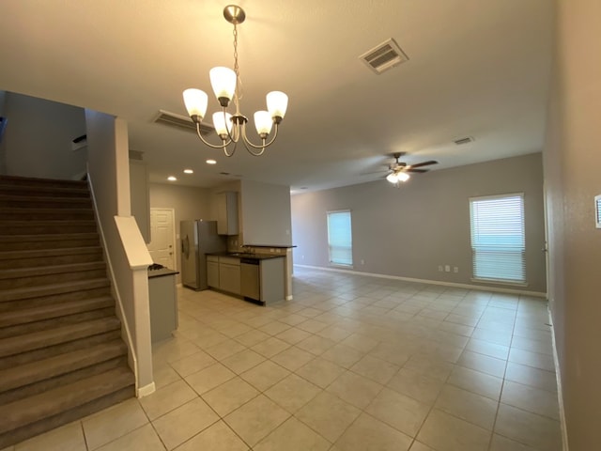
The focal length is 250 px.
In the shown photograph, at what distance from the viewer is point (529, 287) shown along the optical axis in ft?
16.0

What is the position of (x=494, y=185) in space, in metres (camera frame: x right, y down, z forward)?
(4.04, -0.83, 5.13)

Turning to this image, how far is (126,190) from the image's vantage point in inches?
103

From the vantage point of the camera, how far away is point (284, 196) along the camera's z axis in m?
7.33

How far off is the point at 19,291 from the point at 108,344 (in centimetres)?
104

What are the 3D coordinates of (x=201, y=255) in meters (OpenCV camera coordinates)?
(-2.50, 0.75, 6.21)

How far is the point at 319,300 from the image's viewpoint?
199 inches

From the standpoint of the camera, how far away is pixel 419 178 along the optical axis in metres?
6.17

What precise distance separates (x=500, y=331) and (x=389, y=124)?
3218 mm

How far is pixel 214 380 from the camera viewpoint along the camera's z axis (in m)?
2.49

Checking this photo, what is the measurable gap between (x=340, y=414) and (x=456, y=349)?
183 centimetres

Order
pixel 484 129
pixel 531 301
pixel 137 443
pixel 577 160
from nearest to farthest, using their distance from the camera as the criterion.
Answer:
pixel 577 160 → pixel 137 443 → pixel 484 129 → pixel 531 301

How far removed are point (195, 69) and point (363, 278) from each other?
6.26m

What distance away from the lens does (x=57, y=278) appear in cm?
285

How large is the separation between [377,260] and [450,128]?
14.4 ft

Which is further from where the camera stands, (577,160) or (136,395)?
(136,395)

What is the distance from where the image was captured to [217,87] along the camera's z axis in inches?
54.5

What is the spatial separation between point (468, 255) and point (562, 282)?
4029mm

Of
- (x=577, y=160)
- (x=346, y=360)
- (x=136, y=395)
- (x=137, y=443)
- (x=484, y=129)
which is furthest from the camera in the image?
(x=484, y=129)

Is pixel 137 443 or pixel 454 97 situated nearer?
pixel 137 443

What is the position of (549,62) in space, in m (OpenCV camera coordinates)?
(1.98, -1.30, 1.96)

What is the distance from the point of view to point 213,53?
1.75 m

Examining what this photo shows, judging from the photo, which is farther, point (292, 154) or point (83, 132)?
point (83, 132)
